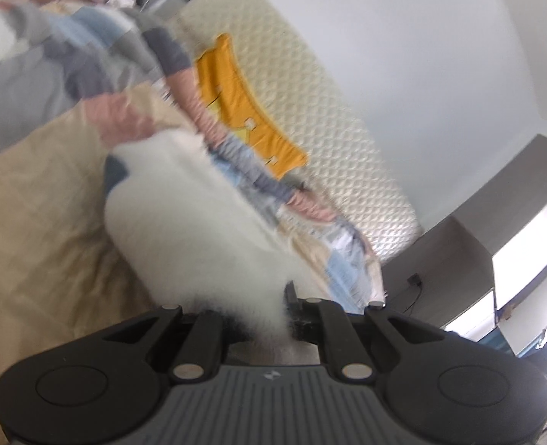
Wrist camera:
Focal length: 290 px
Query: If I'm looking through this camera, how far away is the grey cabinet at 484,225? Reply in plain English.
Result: About 4.8 feet.
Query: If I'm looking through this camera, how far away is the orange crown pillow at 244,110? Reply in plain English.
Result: About 3.5 feet.
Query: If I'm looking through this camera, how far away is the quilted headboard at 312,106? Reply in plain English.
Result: About 4.1 feet.
